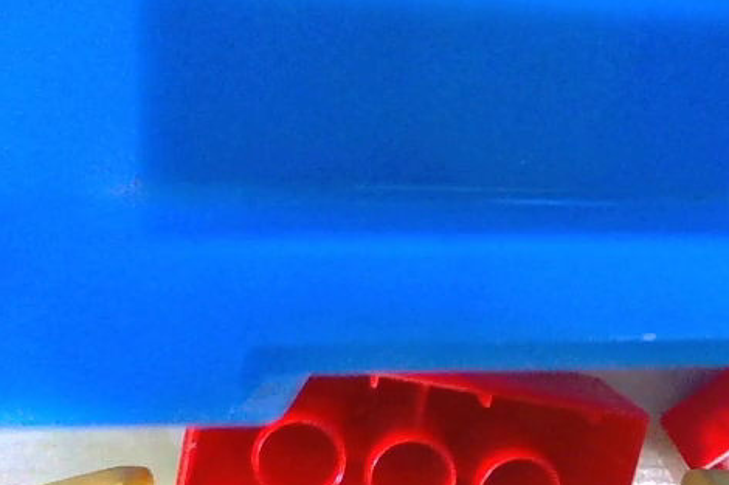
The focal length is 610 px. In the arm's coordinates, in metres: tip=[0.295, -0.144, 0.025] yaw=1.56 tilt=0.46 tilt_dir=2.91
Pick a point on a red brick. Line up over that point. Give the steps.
Red brick: at (410, 482)
Going straight down, the gripper lands at: (414, 461)
Offset right in the picture: about -0.001 m
Offset up in the picture: about -0.001 m
Picture right, in the arm's axes = (cos(yaw), sin(yaw)) = (cos(1.56), sin(1.56)) = (0.011, 1.000)
Picture up, in the arm's axes = (-sin(yaw), cos(yaw)) = (-1.000, 0.011)
Move = offset right * picture right + offset up * picture up = -0.001 * (0.011, 1.000) + (-0.001) * (-1.000, 0.011) = (0.001, -0.001) m
Target = tip + move = (0.295, -0.144) + (0.001, -0.001) = (0.296, -0.145) m
Length of the move = sqrt(0.001^2 + (-0.001)^2) = 0.001 m
Already lined up (within 0.02 m)? 0.001 < 0.02, so yes
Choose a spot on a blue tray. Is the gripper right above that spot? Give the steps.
Blue tray: at (376, 257)
Going straight down, the gripper lands at: (414, 461)
Offset right in the picture: about -0.008 m
Offset up in the picture: about 0.034 m
Picture right, in the arm's axes = (cos(yaw), sin(yaw)) = (cos(1.56), sin(1.56)) = (0.011, 1.000)
Picture up, in the arm's axes = (-sin(yaw), cos(yaw)) = (-1.000, 0.011)
Move = offset right * picture right + offset up * picture up = -0.008 * (0.011, 1.000) + 0.034 * (-1.000, 0.011) = (-0.034, -0.008) m
Target = tip + move = (0.295, -0.144) + (-0.034, -0.008) = (0.261, -0.152) m
Length of the move = sqrt((-0.034)^2 + (-0.008)^2) = 0.035 m
Lined up (within 0.02 m)? 0.035 >= 0.02, so no
